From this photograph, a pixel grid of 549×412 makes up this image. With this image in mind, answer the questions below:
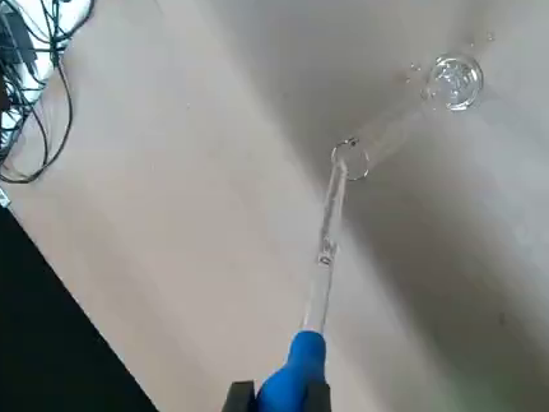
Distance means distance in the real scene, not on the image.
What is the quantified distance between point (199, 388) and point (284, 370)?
106.1 centimetres

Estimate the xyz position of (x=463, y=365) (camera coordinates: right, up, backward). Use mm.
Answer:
(264, -223, -661)

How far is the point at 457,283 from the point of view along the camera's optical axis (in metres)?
0.613

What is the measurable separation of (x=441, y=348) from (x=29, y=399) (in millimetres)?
1002

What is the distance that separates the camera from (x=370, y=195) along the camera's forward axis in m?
0.636

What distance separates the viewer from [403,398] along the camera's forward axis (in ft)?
2.482

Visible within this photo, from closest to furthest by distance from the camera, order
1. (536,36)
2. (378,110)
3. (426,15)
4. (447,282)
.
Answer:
(536,36)
(426,15)
(378,110)
(447,282)

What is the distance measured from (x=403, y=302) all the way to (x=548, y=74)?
35.1cm

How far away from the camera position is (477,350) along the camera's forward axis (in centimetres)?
63.7

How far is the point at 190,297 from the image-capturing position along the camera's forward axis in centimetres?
98.8

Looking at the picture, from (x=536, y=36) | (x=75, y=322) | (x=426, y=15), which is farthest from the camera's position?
(x=75, y=322)

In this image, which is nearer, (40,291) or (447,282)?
(447,282)

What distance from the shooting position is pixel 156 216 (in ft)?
3.064

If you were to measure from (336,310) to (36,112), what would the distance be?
2.334 feet

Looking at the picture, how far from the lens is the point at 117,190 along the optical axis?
97.1 cm

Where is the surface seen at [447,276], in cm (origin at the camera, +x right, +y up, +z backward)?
(22.3, -9.0, -61.7)

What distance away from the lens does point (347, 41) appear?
0.566m

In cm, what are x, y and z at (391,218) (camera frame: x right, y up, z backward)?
(15.2, -1.7, -63.1)

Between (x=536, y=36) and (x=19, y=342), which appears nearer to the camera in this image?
(x=536, y=36)

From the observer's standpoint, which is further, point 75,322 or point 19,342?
point 75,322

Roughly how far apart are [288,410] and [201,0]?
0.624m

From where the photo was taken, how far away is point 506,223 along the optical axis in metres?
0.543

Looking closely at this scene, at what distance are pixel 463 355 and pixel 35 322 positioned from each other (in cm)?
104.3
